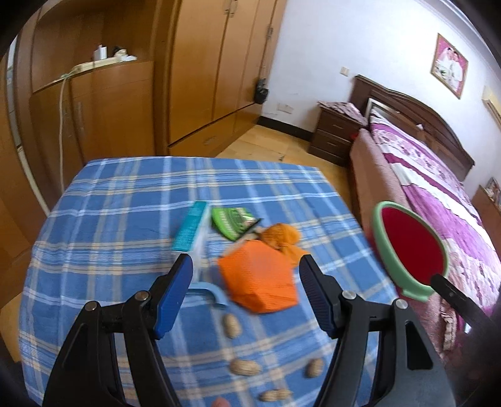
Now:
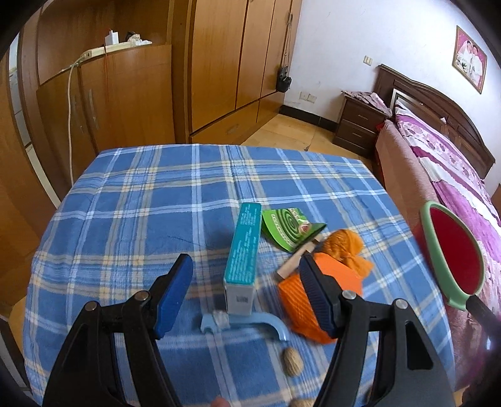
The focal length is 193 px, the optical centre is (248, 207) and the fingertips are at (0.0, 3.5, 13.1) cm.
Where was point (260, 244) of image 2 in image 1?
[210, 234]
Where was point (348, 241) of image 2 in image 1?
[284, 233]
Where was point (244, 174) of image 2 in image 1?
[204, 181]
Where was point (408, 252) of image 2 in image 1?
[353, 245]
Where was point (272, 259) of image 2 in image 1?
[220, 246]
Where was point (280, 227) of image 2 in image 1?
[227, 222]
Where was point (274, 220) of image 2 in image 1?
[222, 216]
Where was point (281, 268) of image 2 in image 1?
[225, 251]
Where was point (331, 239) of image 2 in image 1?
[268, 231]
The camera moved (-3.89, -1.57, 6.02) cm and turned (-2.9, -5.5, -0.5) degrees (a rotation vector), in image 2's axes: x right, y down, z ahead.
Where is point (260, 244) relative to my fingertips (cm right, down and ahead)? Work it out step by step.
Match in image 1: (210, 234)
Lens distortion: small
With the camera's turn undone = (210, 234) rotated by (2.9, 5.5, 0.5) degrees = (229, 224)
Parallax in x = 229 - 260 = -31 px
Pixels from centre = 229 - 248 = -19 px
Depth = (focal length * move right - pixels from centre * move ahead) / parallax = (193 * (-3.89) - (-19) * 6.02) / (-31) = (-750.77 - (-114.38)) / (-31) = -636.39 / (-31) = 20.5 cm
Right of the camera = (x - centre x) * depth / focal length = (260 - 248) * 20.5 / 193 = 1.3 cm
Down from the camera = (y - centre y) * depth / focal length = (244 - 207) * 20.5 / 193 = 3.9 cm
From the fingertips = (right, down, depth) - fingertips = (1.3, 3.9, 20.5) - (0.0, 3.5, 13.1) = (1.3, 0.4, 7.4) cm
Would the fingertips close on that exact spot? no
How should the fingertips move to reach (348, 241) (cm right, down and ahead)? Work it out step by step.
Match in image 1: (284, 233)
Lens distortion: too large to triangulate
Depth ~ 19.0 cm
Right of the camera ~ 11.0 cm
Down from the camera ~ 3.8 cm
From the fingertips = (right, down, depth) - fingertips = (11.0, 3.8, 19.0) - (0.0, 3.5, 13.1) = (11.0, 0.3, 5.9) cm
Would the fingertips close on that exact spot? no
